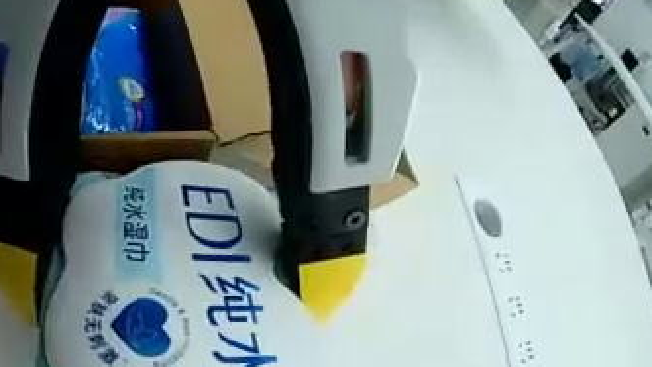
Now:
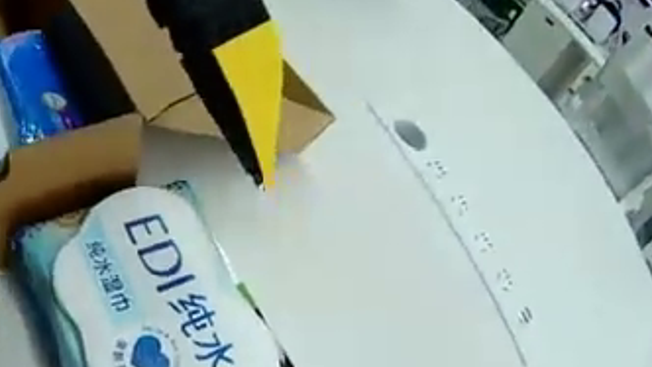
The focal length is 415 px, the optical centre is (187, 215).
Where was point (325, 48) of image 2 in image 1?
[427, 103]
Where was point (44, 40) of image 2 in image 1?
[140, 22]
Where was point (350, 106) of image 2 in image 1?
[437, 176]
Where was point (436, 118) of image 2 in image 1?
[517, 206]
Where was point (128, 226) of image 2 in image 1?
moved
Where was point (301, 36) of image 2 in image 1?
hidden
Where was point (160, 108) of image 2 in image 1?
[237, 136]
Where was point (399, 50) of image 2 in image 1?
[500, 125]
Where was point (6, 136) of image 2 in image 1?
hidden
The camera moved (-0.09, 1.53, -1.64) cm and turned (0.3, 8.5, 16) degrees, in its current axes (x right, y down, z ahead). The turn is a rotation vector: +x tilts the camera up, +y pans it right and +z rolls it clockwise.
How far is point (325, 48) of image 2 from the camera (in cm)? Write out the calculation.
Match in image 1: (427, 103)
Lens distortion: too large to triangulate
Depth ≈ 41.7 cm
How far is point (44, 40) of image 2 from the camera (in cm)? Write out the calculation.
Match in image 1: (140, 22)
Lens distortion: too large to triangulate
Depth ≈ 25.8 cm
